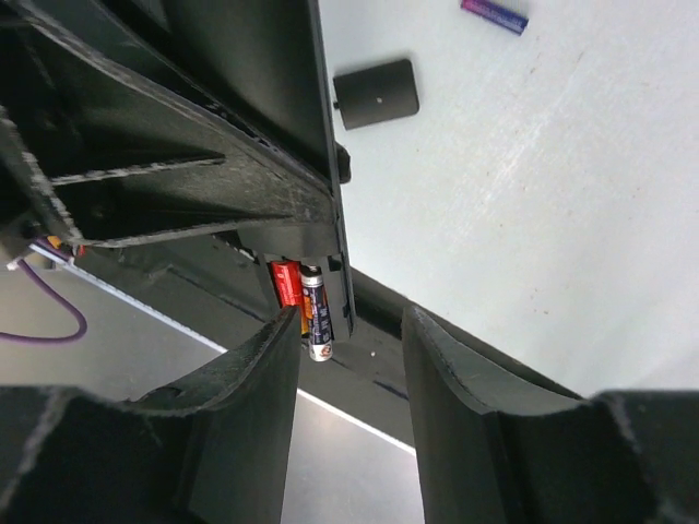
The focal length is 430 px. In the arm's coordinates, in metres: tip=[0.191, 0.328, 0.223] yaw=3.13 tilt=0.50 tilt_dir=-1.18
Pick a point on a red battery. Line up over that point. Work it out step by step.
Red battery: pixel (287, 275)
Where the gripper would land: (409, 176)
Offset right in the image ≈ -0.026 m
Offset up in the image ≈ 0.008 m (as if seen from straight overhead; perspective puts the point's pixel below the landing spot)
Image right, in the arm's axes = (cos(yaw), sin(yaw)) = (cos(3.13), sin(3.13)) = (-1.000, 0.012)
Image up, in the arm's axes = (-sin(yaw), cos(yaw)) = (-0.012, -1.000)
Move = offset right * image right + offset up * image up = -0.026 * (-1.000, 0.012) + 0.008 * (-0.012, -1.000) = (0.026, -0.008) m
Target = tip + move = (0.191, 0.328) + (0.026, -0.008) = (0.217, 0.320) m
Length of the move = sqrt(0.026^2 + (-0.008)^2) = 0.027 m
Lined up already (within 0.02 m)? 0.027 >= 0.02, so no
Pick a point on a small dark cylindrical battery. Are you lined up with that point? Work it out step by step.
Small dark cylindrical battery: pixel (317, 310)
Where the gripper would land: (409, 176)
Offset right in the image ≈ -0.017 m
Offset up in the image ≈ -0.009 m
Image right, in the arm's axes = (cos(yaw), sin(yaw)) = (cos(3.13), sin(3.13)) = (-1.000, 0.012)
Image up, in the arm's axes = (-sin(yaw), cos(yaw)) = (-0.012, -1.000)
Move = offset right * image right + offset up * image up = -0.017 * (-1.000, 0.012) + (-0.009) * (-0.012, -1.000) = (0.017, 0.009) m
Target = tip + move = (0.191, 0.328) + (0.017, 0.009) = (0.208, 0.337) m
Length of the move = sqrt(0.017^2 + 0.009^2) = 0.019 m
Lined up (within 0.02 m)? 0.019 < 0.02, so yes
